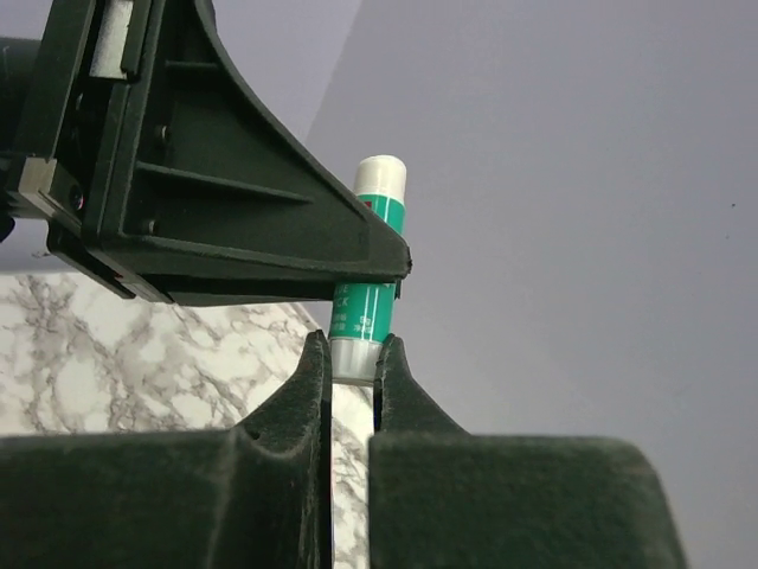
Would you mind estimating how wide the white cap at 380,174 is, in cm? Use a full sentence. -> The breadth of the white cap at 380,174 is about 1.6 cm.
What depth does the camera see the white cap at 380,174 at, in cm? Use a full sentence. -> The white cap at 380,174 appears at a camera distance of 15.5 cm.
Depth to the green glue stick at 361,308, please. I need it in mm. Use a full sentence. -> The green glue stick at 361,308 sits 140 mm from the camera.
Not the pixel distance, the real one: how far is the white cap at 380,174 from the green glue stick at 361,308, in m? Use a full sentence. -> The distance of the white cap at 380,174 from the green glue stick at 361,308 is about 0.047 m.
